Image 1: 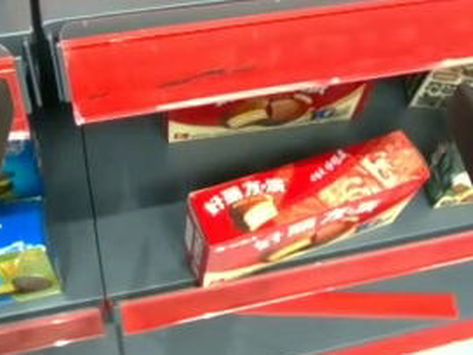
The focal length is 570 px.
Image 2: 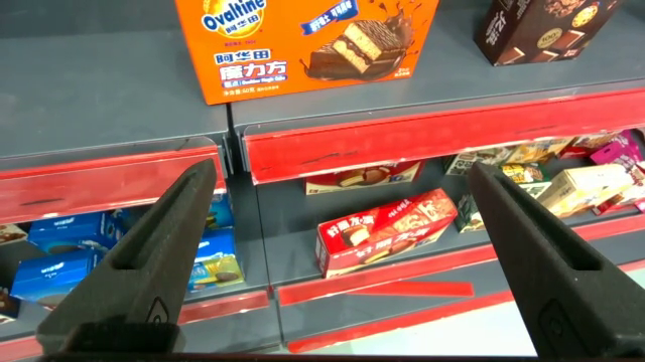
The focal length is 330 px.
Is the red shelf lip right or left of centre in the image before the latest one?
Left.
